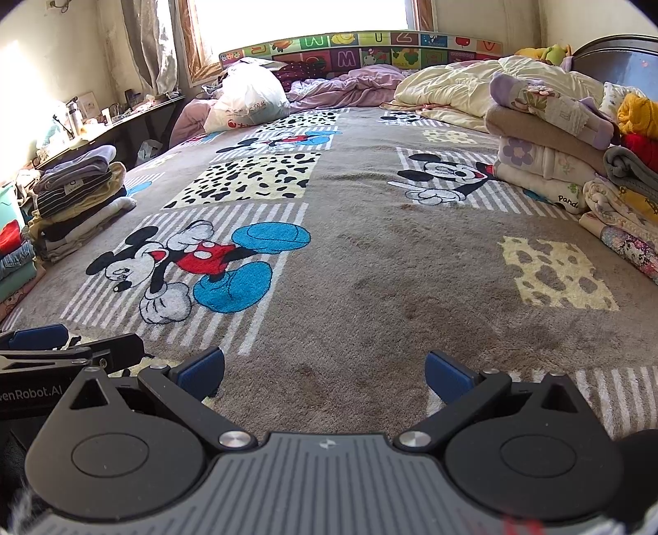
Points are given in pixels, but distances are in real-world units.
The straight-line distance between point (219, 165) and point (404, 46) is 137.6 centimeters.
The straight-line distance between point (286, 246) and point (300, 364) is 17.8 centimeters.
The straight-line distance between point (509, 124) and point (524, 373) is 40.6 centimeters.
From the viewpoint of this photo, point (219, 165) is 73.6 centimeters away.
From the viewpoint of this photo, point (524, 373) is 21.0 centimeters away.
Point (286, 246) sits 38.7 centimeters from the camera.
